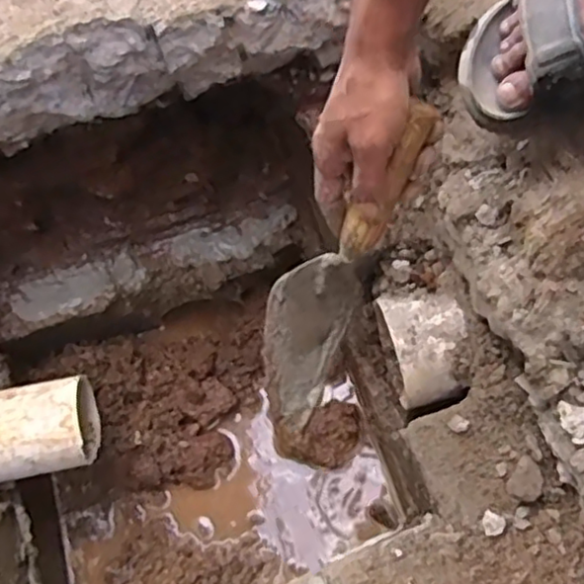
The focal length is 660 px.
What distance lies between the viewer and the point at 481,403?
577mm

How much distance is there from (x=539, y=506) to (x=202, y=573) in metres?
0.416

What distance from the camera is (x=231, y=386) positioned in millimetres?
869

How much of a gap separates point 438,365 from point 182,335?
411mm

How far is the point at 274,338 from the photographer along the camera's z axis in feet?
1.754

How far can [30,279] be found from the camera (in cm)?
82.3

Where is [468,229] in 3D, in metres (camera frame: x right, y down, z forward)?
(0.158, -0.056, 0.567)

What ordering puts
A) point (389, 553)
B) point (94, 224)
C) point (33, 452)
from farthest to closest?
point (94, 224) > point (33, 452) > point (389, 553)

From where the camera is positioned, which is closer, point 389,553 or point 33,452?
point 389,553

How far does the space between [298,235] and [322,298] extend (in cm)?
28.1

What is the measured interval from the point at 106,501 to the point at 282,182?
1.446ft

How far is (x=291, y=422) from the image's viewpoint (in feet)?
1.849

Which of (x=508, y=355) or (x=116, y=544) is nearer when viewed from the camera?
(x=508, y=355)

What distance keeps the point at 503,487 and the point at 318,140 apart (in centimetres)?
32.4

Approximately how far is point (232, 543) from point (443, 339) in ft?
1.256

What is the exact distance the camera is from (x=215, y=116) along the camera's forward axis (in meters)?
0.792

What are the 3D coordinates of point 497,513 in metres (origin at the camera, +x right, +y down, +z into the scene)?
(0.172, 0.181, 0.541)

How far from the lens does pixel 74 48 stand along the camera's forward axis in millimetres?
572

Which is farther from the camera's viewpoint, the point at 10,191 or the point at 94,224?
the point at 94,224

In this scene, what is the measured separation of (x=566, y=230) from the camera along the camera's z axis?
1.607 feet

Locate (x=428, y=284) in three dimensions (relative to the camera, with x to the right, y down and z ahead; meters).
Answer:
(0.136, -0.009, 0.634)

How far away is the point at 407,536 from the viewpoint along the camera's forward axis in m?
0.553

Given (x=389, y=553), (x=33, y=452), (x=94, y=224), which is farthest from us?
(x=94, y=224)
